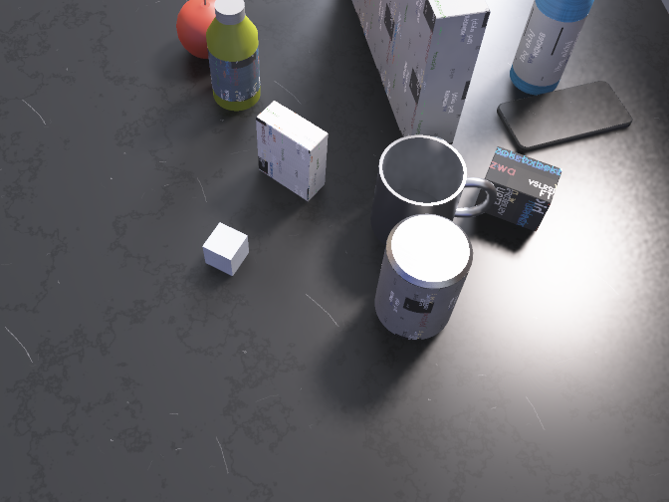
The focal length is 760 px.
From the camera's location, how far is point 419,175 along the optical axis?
781mm

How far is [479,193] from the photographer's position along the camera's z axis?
2.538ft

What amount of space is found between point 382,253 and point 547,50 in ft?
0.96

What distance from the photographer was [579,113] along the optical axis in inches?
34.00

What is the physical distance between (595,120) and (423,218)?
0.32 meters

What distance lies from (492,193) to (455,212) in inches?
1.57

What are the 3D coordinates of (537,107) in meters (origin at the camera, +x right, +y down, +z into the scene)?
(0.231, -0.164, 0.865)

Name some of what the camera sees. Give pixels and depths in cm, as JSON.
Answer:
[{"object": "phone", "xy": [563, 116], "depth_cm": 86.0}, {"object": "bottle", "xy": [233, 57], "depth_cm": 78.1}, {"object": "block", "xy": [226, 249], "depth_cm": 72.0}, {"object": "box", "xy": [292, 150], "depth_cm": 73.9}]

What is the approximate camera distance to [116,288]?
727 mm

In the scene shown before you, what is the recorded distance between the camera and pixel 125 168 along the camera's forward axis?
80.1 cm

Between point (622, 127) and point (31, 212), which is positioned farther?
point (622, 127)

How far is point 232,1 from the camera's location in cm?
75.8

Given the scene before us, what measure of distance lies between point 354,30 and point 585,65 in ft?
0.93

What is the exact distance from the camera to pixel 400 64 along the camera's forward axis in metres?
0.80

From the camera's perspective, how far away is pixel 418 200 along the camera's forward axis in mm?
794

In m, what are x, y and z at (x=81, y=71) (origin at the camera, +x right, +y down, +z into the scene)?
(-0.291, -0.207, 0.869)

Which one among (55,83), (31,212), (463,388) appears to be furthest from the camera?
(55,83)

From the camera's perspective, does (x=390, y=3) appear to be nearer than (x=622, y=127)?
Yes
